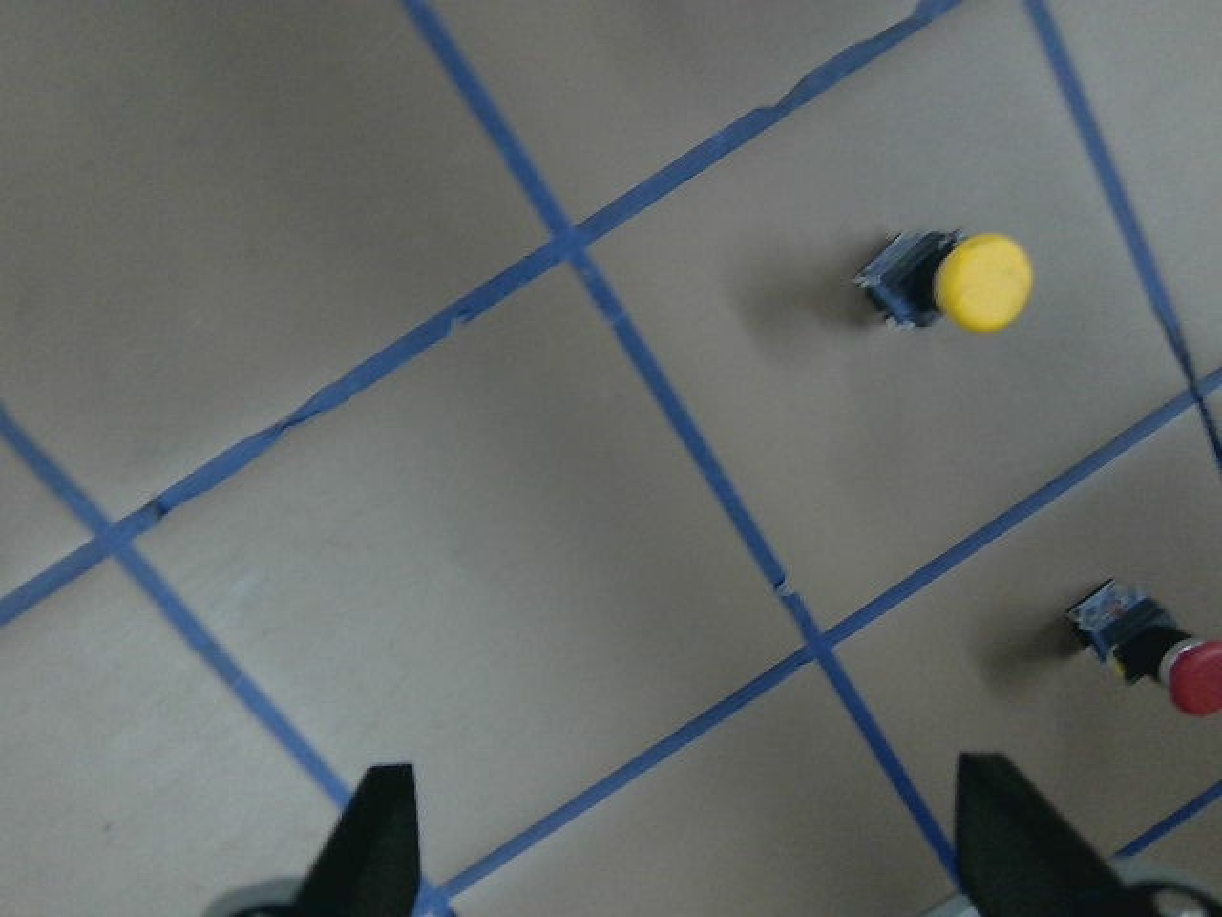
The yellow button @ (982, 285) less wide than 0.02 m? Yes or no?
No.
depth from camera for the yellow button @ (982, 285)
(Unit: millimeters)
340 mm.
